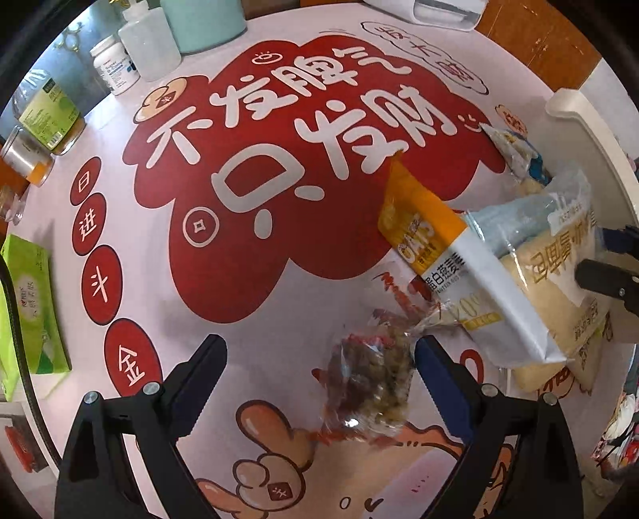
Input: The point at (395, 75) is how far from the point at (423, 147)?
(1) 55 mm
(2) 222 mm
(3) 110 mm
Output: (3)
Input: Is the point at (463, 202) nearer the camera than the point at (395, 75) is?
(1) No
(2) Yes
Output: (2)
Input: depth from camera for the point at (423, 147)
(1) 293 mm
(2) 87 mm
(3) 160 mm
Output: (3)
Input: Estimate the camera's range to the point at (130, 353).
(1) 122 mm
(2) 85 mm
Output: (1)
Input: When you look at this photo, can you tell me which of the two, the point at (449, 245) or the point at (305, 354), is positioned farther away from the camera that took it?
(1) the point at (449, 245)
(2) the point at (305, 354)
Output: (2)
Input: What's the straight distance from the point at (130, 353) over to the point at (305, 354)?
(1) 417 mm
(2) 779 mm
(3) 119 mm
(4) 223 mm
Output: (3)
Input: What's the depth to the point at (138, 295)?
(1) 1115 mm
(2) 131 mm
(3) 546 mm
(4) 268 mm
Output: (2)
